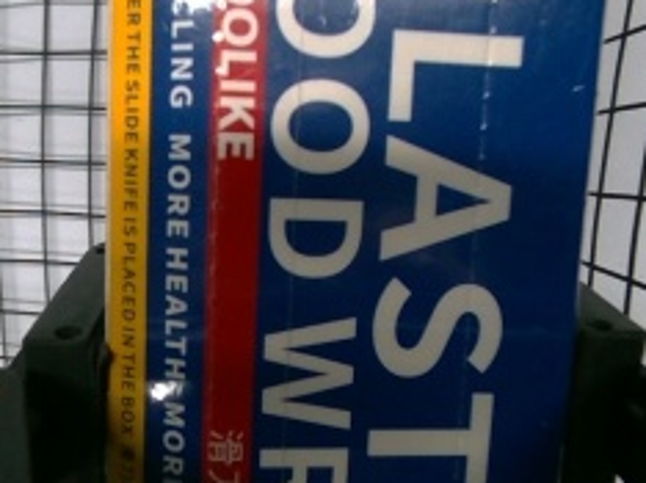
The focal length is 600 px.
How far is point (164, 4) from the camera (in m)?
0.06
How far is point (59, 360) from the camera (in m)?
0.07
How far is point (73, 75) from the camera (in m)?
0.15
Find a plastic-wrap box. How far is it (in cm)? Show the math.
Pixel: (357, 37)
Edge pixels: (111, 228), (580, 232)
Span in the image = sqrt((580 - 111)**2 + (232 - 228)**2) = 469 px
Real span ~ 4.5 cm
Depth = focal length * real span / span in the image = 600 * 4.5 / 469 = 5.8 cm
